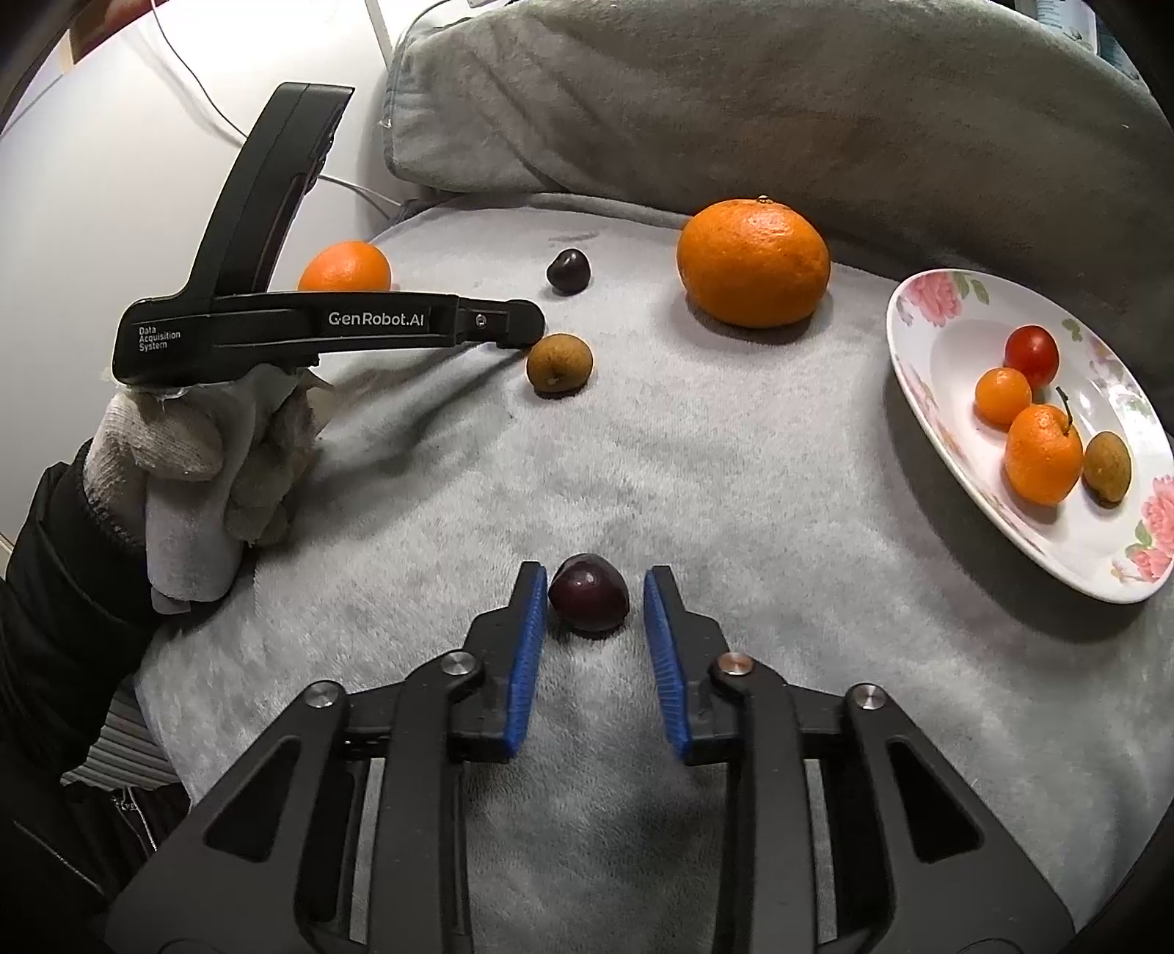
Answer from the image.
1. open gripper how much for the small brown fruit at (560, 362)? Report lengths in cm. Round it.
The small brown fruit at (560, 362): about 3 cm.
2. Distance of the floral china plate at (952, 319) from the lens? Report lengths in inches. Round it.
The floral china plate at (952, 319) sits about 6 in away.
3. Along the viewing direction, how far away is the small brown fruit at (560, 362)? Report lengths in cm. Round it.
18 cm or so.
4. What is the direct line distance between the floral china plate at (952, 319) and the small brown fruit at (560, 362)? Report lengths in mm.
They're about 187 mm apart.
